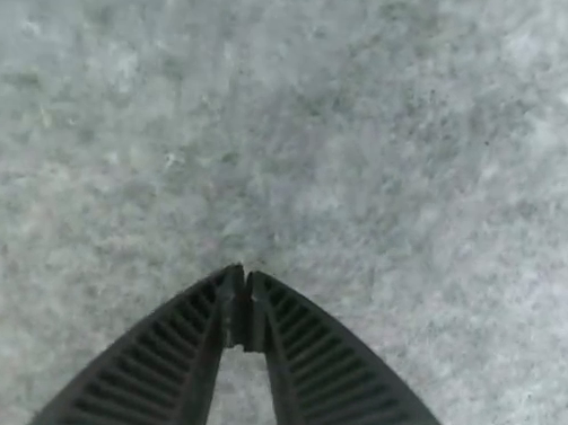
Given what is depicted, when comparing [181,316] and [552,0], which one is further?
[552,0]

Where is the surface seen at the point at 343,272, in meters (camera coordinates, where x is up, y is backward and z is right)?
(-0.015, -0.133, 0.015)

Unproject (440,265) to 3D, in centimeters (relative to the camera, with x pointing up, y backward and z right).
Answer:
(-1.4, -13.6, 4.1)

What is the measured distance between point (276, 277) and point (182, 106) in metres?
0.05

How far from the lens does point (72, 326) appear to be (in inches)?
4.89

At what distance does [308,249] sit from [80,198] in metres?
0.06

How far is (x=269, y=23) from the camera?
0.393 ft

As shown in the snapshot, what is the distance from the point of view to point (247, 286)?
126 millimetres

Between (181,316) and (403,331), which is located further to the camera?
(403,331)

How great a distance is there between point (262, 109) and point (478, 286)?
0.07m

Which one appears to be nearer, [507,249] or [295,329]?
[295,329]

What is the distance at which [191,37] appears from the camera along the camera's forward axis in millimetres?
118

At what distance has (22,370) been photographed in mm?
124

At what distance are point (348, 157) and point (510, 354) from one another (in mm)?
71

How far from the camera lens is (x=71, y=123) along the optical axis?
0.12 metres

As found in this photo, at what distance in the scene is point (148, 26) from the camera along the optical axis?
0.382 feet

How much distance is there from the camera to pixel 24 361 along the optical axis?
0.406ft

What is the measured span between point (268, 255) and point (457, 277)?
51 mm

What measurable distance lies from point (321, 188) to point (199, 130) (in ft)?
0.11

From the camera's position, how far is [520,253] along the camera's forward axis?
13.9 cm

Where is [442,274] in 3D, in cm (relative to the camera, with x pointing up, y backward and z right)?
(-1.6, -13.7, 4.1)
